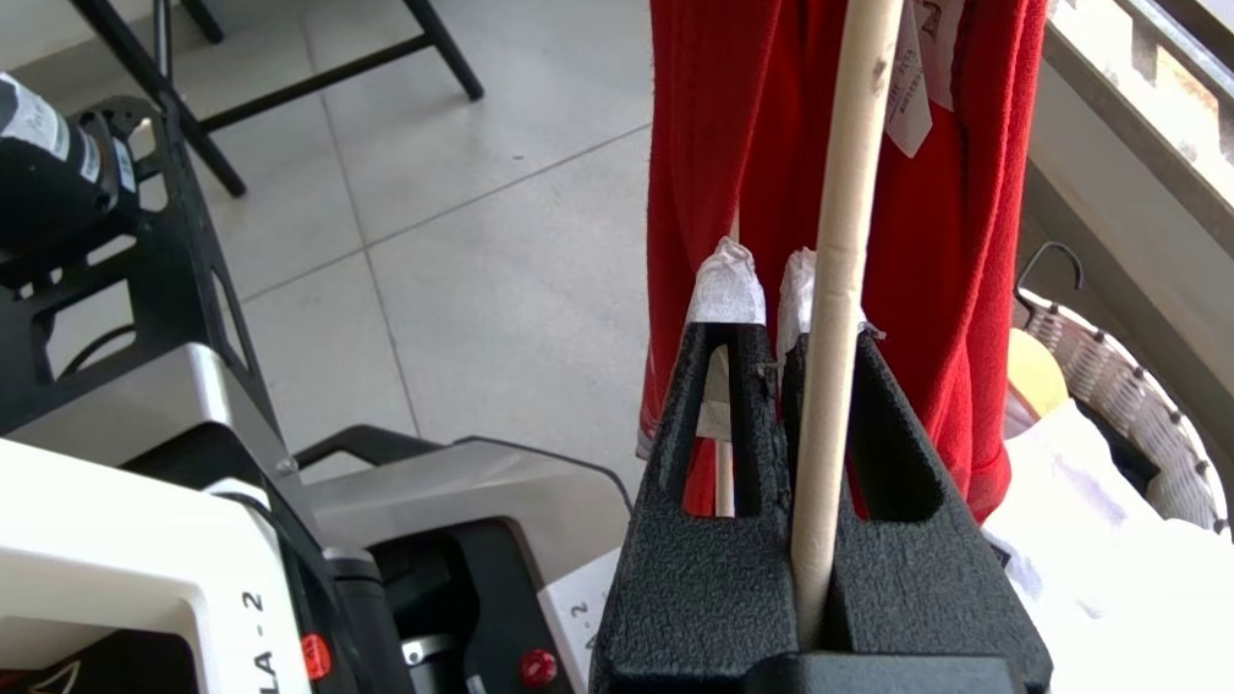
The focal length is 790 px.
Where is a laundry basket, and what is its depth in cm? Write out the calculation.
Pixel: (1114, 385)
Edge pixels: (1045, 298), (1228, 539)
Span in the image = sqrt((1228 - 1045)^2 + (539 - 298)^2) = 303 px
Actual span: about 21.1 cm
Distance = focal length * actual span / span in the image = 790 * 21.1 / 303 = 55.0 cm
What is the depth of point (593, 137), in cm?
123.8
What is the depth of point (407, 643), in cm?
69.4
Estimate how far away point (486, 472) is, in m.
0.72
